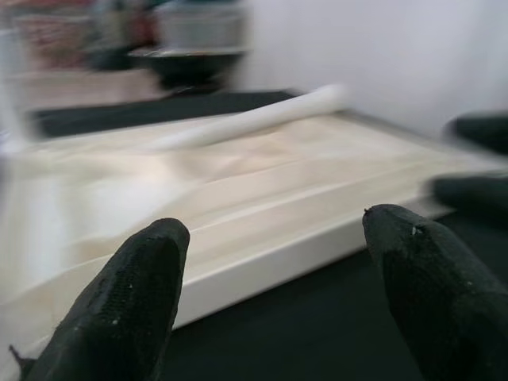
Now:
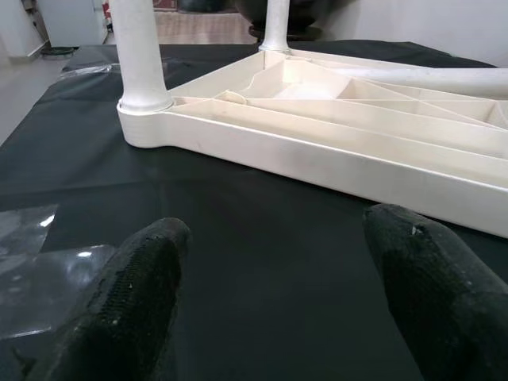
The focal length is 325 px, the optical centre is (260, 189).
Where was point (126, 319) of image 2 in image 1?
on the gripper
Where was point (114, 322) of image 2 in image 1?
on the gripper
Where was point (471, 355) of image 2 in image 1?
on the gripper
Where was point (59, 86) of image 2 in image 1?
out of view
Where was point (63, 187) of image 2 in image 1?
out of view
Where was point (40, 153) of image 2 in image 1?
out of view
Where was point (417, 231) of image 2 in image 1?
on the gripper
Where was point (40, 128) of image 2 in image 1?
out of view
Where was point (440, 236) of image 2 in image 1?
on the gripper
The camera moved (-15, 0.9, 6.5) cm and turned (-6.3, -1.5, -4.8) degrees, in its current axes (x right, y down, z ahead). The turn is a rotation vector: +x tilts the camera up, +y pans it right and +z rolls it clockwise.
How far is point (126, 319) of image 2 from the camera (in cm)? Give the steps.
In image 1: it moves with the camera, so can't triangulate
Depth ≈ 6.2 cm
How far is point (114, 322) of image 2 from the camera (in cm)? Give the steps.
In image 1: it moves with the camera, so can't triangulate
Depth ≈ 6.0 cm
